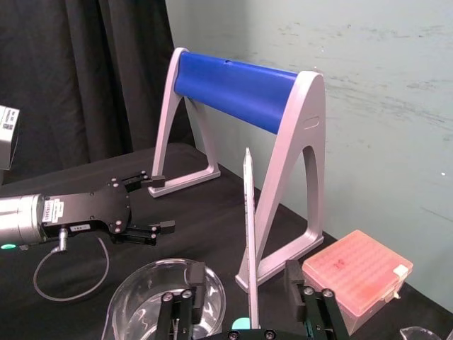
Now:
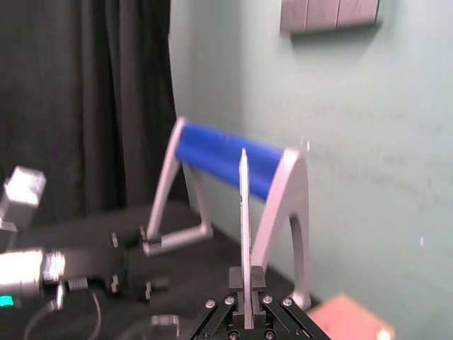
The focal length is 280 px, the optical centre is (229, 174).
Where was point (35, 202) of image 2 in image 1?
[11, 139]
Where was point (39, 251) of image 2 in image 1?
[37, 196]
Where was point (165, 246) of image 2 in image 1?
[171, 189]
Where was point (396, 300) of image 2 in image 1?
[409, 235]
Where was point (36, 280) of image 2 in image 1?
[34, 225]
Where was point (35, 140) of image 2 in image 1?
[27, 85]
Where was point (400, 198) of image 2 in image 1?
[424, 130]
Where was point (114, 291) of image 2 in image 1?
[118, 234]
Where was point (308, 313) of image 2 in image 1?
[321, 250]
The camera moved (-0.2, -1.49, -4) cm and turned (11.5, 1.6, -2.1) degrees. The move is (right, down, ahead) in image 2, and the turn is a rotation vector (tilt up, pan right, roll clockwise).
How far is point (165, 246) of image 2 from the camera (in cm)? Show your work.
In image 1: (171, 189)
Lens distortion: small
With the camera's turn undone = (171, 189) rotated by (-11.5, -1.6, 2.1) degrees = (159, 245)
Shift in x = 159 − 165 = -6 px, too small to triangulate
Depth by eye ≈ 60.1 cm
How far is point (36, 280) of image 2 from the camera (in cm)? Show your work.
In image 1: (34, 225)
Lens distortion: small
With the camera's turn undone = (34, 225) rotated by (-11.5, -1.6, 2.1) degrees = (7, 280)
Shift in x = 7 − 36 = -29 px
Pixels from centre = 7 − 229 = -222 px
Depth = (focal length × move right − pixels from centre × move ahead) / shift = (280 × (-0.2) − (-222) × (-4)) / (-29) = (-56 − 888) / (-29) = -944 / (-29) = 32.6 cm
